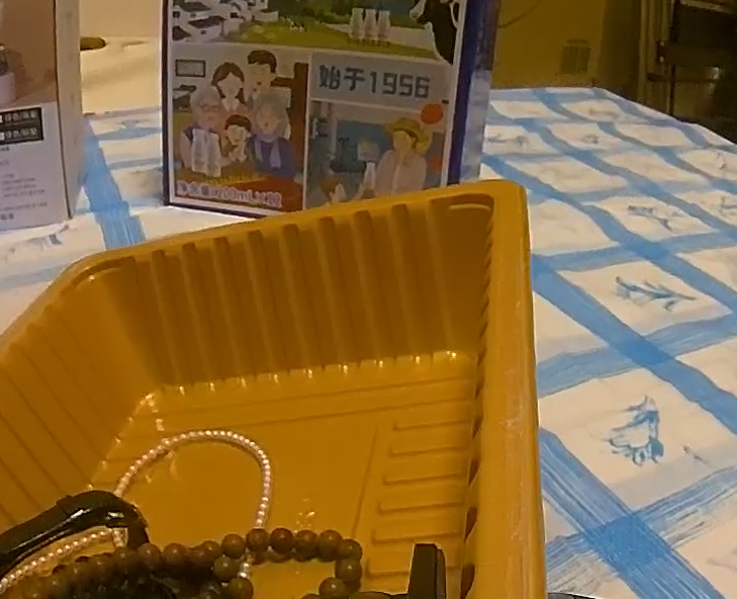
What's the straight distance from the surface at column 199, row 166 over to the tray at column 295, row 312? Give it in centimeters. 28.8 cm
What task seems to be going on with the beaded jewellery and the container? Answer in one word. Sorting
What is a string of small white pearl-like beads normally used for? Wearing as jewellery
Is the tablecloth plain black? No, it is white with blue stripes and blue floral motifs.
